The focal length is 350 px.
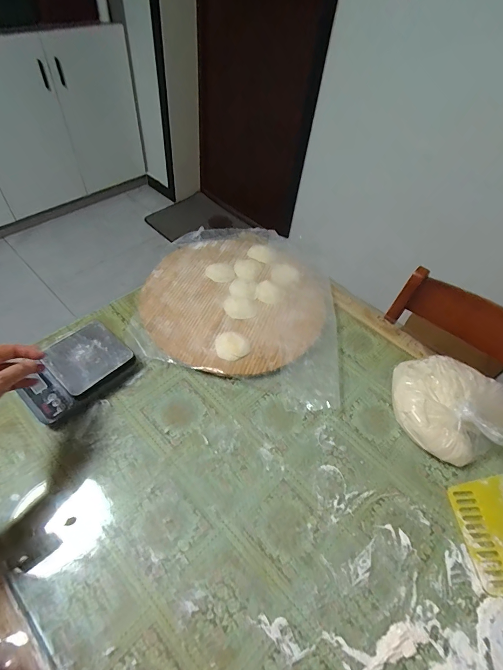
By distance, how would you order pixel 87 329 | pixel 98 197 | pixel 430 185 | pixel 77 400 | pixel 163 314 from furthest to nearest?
pixel 98 197 > pixel 430 185 > pixel 163 314 > pixel 87 329 > pixel 77 400

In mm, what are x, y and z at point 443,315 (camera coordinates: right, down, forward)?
(459, -46, 830)

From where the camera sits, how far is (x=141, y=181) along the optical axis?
2285 millimetres

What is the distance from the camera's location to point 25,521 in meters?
0.494

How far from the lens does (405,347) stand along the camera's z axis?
0.757 metres

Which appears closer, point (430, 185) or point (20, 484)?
point (20, 484)

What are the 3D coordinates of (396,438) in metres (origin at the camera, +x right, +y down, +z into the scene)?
(0.258, 0.184, 0.620)

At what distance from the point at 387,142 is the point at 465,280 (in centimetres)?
63.3

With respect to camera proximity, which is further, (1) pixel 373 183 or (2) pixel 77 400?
(1) pixel 373 183

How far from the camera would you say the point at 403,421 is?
0.613 metres

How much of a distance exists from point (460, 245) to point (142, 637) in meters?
1.582

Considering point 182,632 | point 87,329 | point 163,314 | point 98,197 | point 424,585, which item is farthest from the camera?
point 98,197

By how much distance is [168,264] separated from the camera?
0.813 metres

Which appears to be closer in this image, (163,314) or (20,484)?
(20,484)

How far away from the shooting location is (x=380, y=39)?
106.2 cm

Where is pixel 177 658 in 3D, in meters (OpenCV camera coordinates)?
(-0.089, 0.390, 0.419)

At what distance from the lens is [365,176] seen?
4.691 feet

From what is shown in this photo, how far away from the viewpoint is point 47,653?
413 millimetres

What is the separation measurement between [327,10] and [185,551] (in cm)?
154.2

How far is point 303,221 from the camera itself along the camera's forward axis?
1668 millimetres

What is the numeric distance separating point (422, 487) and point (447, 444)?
0.081 metres

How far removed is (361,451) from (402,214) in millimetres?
1216

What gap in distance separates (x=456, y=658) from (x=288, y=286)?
65.4 cm
